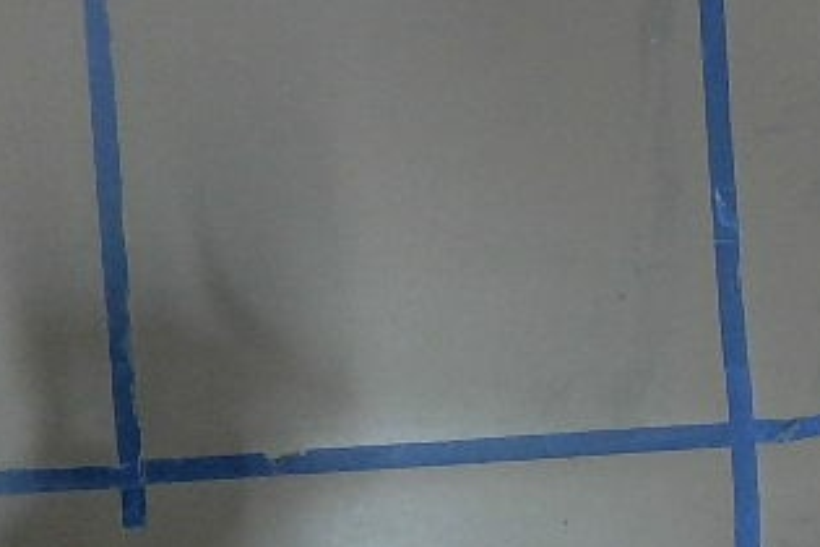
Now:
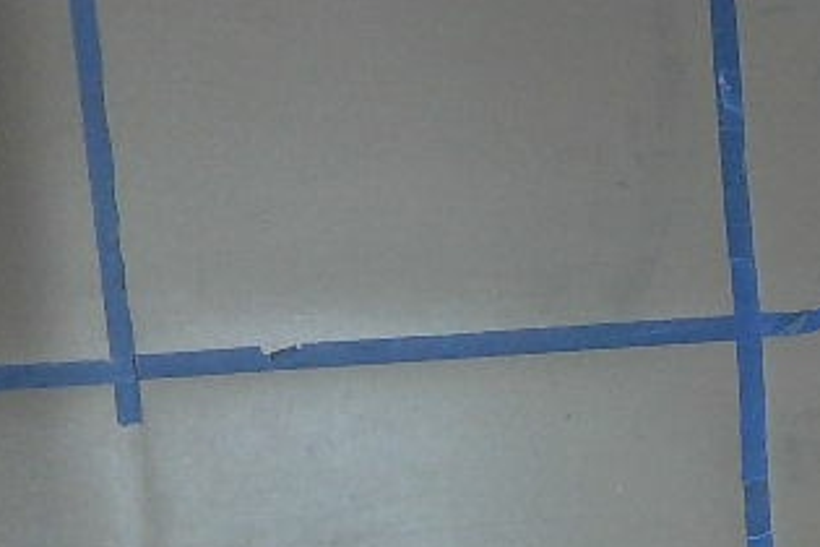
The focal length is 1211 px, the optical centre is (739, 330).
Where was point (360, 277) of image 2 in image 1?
[365, 385]
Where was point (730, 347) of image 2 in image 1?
[724, 454]
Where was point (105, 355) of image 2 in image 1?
[113, 461]
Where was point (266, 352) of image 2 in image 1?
[271, 458]
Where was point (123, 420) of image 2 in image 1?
[128, 524]
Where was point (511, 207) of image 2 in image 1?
[513, 317]
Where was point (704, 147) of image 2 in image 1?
[700, 260]
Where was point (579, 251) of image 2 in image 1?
[578, 360]
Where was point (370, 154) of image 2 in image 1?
[378, 267]
